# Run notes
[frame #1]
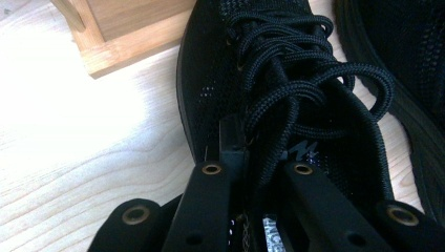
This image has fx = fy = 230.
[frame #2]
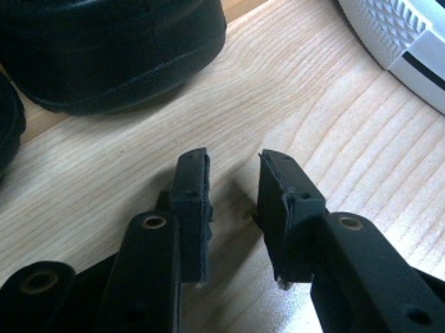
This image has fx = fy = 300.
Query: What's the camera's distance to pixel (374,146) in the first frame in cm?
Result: around 8.3 cm
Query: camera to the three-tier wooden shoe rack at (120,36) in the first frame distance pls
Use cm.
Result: around 18.3 cm
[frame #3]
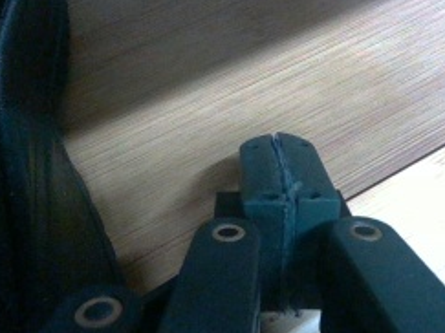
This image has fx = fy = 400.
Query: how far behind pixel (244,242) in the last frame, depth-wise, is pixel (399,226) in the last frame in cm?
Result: around 4.0 cm
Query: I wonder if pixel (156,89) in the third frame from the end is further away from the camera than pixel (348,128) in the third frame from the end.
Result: yes
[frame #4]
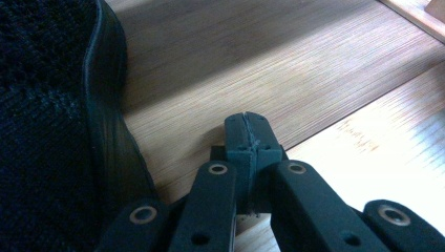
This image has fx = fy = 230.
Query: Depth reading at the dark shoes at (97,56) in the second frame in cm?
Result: around 8.3 cm
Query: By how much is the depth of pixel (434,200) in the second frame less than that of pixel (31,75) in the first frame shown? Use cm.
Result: 5.7 cm
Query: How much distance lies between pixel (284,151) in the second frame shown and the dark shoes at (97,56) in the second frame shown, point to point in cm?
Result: around 7.6 cm
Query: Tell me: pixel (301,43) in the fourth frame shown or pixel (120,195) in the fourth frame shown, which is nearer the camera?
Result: pixel (120,195) in the fourth frame shown
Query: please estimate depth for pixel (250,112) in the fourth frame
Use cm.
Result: around 9.8 cm
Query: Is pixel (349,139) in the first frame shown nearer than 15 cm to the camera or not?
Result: yes
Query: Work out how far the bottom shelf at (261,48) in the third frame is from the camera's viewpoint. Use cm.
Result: around 13.9 cm
